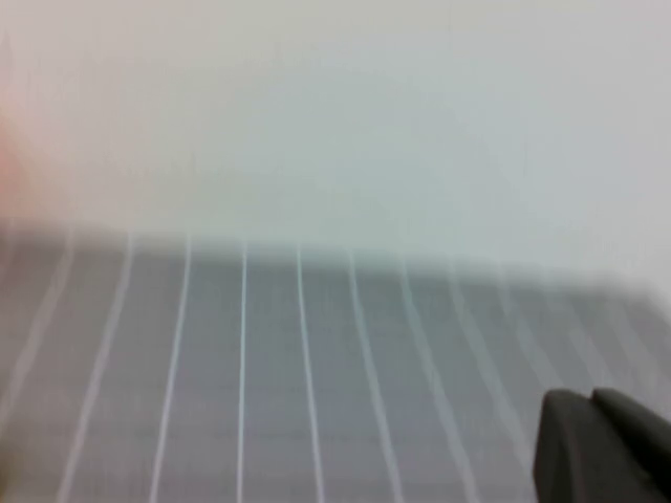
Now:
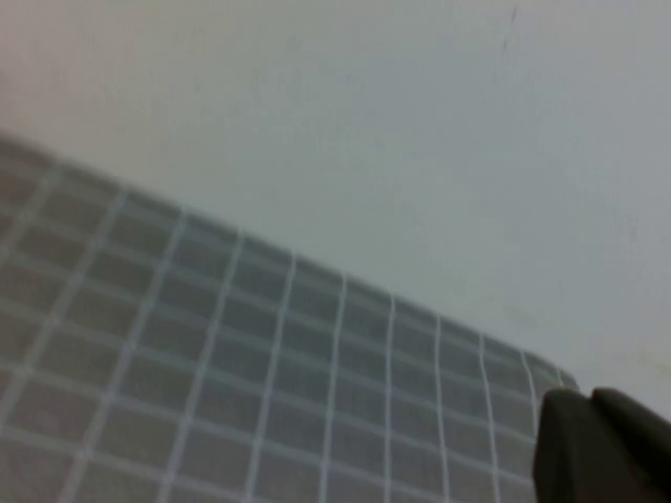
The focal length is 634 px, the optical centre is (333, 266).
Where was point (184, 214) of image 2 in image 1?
[242, 239]
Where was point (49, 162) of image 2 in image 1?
[123, 230]
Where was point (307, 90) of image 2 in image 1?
[306, 89]
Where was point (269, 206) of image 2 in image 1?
[310, 205]
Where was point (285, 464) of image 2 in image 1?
[400, 390]
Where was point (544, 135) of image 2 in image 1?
[515, 53]
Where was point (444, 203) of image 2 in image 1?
[455, 146]
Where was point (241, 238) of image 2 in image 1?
[297, 244]
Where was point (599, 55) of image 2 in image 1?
out of view
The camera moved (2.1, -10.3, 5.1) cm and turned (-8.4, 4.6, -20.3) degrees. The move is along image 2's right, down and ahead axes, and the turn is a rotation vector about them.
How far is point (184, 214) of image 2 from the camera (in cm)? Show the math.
In image 1: (242, 239)
Lens distortion: small
Without the rotation = (242, 239) rotated by (8.4, -4.6, 20.3) degrees = (220, 105)
Parallax in y = 105 - 214 = -109 px
Pixels from centre = 105 - 266 = -161 px
Depth = (focal length * move down - pixels from centre * move ahead) / parallax = (634 * (-10.3) - (-161) * 5.1) / (-109) = (-6530.2 - (-821.1)) / (-109) = -5709.1 / (-109) = 52.4 cm
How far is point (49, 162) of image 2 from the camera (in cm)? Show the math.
In image 1: (123, 230)
Lens distortion: small
Without the rotation = (123, 230) rotated by (8.4, -4.6, 20.3) degrees = (103, 50)
Parallax in y = 50 - 162 = -112 px
Pixels from centre = 50 - 266 = -216 px
Depth = (focal length * move down - pixels from centre * move ahead) / parallax = (634 * (-10.3) - (-216) * 5.1) / (-112) = (-6530.2 - (-1101.6)) / (-112) = -5428.6 / (-112) = 48.5 cm
